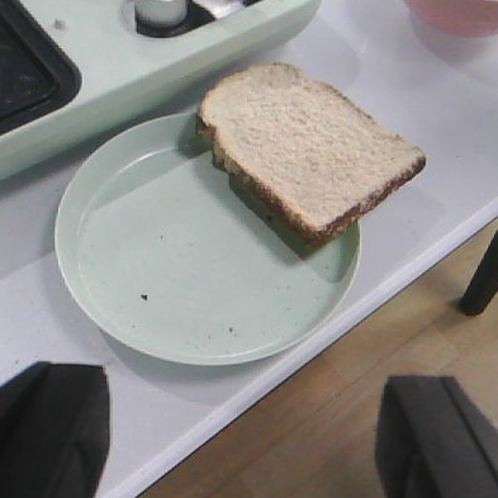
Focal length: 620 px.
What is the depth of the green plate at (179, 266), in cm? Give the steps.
Physical size ≈ 17.6 cm
Opposite edges: (76, 175), (311, 331)
Apparent size = sqrt((311 - 76)^2 + (331 - 175)^2) = 282 px
Distance = focal length * physical size / apparent size = 620 * 17.6 / 282 = 38.7 cm
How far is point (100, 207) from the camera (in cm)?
40.0
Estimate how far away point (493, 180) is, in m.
0.445
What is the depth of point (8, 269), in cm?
37.9
